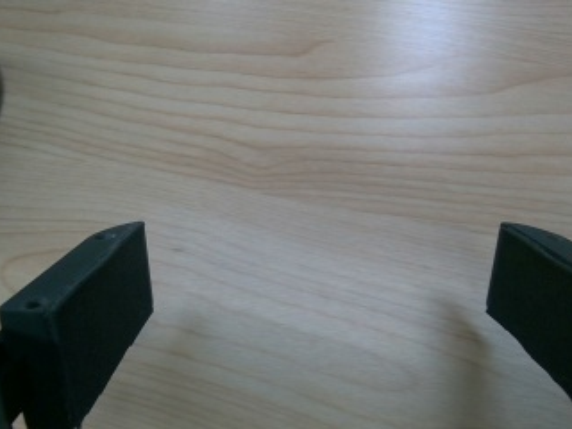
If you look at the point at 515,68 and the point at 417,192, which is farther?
the point at 515,68

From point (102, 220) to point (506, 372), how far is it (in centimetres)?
12.7

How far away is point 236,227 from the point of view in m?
0.12

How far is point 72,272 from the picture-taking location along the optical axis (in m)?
0.07

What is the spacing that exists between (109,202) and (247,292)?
0.06 m

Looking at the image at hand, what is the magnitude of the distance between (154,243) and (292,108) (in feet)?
0.24

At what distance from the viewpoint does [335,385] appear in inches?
3.89

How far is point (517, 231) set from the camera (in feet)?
0.27

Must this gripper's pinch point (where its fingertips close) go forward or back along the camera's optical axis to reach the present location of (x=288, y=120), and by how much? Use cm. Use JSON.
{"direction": "forward", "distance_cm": 3.6}

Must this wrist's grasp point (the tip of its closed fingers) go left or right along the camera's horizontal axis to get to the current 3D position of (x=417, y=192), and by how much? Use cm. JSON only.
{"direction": "right", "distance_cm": 3.5}

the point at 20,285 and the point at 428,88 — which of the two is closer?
the point at 20,285

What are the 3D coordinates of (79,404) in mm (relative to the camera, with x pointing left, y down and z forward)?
(34, 31, 63)

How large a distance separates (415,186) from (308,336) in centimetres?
6.2

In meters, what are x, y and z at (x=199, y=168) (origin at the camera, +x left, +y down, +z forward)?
(0.031, -0.016, 0.138)

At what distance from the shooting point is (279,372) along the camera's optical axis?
101 millimetres

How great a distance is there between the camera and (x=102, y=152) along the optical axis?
0.472 ft

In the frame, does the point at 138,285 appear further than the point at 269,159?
No

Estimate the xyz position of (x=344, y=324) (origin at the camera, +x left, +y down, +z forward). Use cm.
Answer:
(-1.6, 3.0, 10.7)

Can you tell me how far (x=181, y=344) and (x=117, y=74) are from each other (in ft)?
0.40

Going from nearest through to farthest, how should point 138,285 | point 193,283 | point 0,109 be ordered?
point 138,285, point 193,283, point 0,109

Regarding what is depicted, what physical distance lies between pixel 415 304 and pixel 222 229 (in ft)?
0.20

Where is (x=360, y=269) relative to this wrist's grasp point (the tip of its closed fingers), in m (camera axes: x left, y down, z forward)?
(-0.013, 0.008, 0.003)

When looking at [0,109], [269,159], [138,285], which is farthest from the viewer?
[0,109]

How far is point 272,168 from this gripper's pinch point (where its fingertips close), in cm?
3.7

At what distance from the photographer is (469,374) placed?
9.9cm

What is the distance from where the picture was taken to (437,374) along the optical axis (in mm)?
99

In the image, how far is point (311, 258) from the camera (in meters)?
0.12
